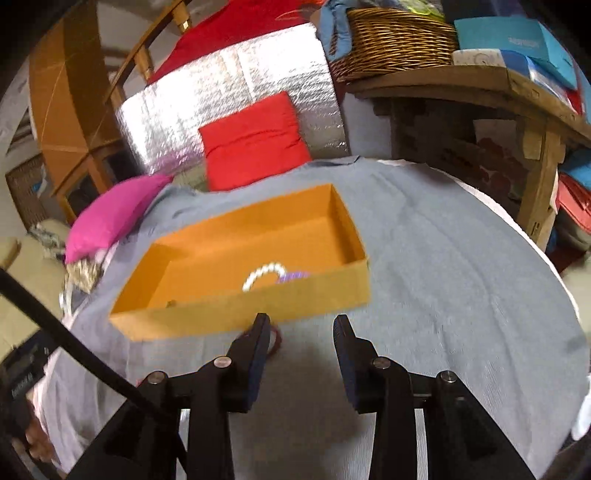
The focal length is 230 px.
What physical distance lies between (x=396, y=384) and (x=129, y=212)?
714 mm

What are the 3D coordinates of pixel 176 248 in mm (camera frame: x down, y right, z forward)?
(-23, -249, 410)

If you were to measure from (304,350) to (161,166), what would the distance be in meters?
1.099

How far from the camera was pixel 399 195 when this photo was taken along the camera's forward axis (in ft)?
1.226

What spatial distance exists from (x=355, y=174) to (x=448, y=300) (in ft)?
1.291

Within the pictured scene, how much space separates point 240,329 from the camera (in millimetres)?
251

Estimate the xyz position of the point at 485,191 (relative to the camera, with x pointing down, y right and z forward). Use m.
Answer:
(-0.213, 0.577, 0.506)

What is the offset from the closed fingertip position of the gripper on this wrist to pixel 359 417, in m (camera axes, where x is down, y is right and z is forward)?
(0.092, 0.048, 0.018)

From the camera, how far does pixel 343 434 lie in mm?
140

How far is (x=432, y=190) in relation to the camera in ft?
1.231

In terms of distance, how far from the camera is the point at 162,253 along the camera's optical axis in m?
0.408

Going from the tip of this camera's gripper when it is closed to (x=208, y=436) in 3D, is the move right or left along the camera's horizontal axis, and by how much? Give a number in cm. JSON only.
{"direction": "left", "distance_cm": 2.5}

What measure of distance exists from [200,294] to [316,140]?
2.797 feet

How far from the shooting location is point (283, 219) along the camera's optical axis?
1.261 feet

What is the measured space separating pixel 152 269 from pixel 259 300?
0.965 feet

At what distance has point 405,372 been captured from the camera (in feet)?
0.224

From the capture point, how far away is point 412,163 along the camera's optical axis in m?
0.507

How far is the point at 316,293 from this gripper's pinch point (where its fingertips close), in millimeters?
88

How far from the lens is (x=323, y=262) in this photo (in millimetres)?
301

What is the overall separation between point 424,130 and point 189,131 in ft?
3.359

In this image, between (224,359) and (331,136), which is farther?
(331,136)

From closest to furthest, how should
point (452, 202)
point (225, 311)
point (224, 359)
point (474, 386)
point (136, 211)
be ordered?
point (224, 359)
point (474, 386)
point (225, 311)
point (452, 202)
point (136, 211)

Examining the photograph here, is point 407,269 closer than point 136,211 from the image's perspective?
Yes

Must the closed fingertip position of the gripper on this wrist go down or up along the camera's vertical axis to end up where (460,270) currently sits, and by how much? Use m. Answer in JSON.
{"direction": "up", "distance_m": 0.024}

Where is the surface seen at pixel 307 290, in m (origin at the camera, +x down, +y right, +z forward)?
(0.028, 0.008, 0.211)

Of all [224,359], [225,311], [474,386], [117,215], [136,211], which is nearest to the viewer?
[224,359]

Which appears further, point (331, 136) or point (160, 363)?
point (331, 136)
